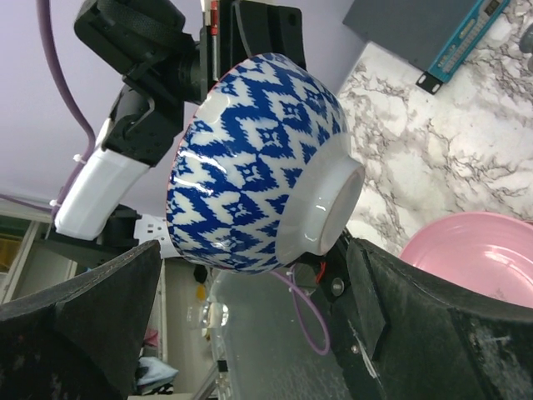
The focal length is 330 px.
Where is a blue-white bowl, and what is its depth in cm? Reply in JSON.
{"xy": [265, 185], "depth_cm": 12.2}
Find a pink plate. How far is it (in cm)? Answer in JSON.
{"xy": [480, 252], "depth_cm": 32.7}
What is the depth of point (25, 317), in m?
0.067
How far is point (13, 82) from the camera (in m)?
0.576
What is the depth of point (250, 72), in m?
0.131
